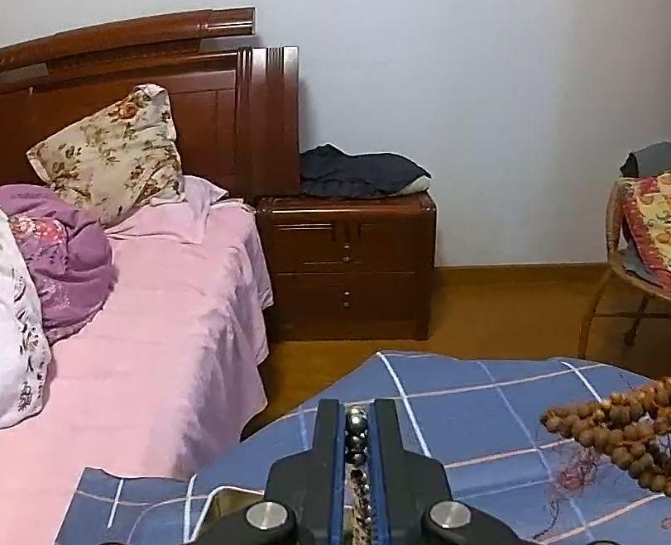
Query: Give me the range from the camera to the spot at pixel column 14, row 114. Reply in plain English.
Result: Depth: 1.46 m.
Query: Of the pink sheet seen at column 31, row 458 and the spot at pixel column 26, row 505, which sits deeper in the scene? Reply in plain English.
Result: It's the pink sheet seen at column 31, row 458.
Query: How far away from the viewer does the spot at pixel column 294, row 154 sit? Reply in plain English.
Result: About 1.56 m from the camera.
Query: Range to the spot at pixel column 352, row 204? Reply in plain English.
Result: 1.53 m.
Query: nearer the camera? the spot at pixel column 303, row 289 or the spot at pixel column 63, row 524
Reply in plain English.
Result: The nearer one is the spot at pixel column 63, row 524.
